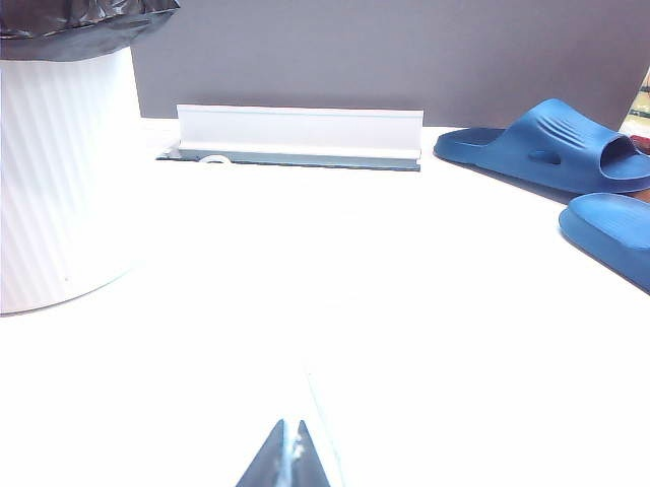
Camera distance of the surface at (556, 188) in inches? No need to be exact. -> Around 20 inches
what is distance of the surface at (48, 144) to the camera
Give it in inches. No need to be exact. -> Around 12 inches
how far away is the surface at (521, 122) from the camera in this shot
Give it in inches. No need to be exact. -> Around 20 inches
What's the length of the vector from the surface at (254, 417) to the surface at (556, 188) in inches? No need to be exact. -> Around 16 inches
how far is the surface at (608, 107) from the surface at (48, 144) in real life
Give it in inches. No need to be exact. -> Around 27 inches
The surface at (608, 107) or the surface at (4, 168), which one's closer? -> The surface at (4, 168)
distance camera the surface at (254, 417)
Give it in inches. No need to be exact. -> Around 11 inches
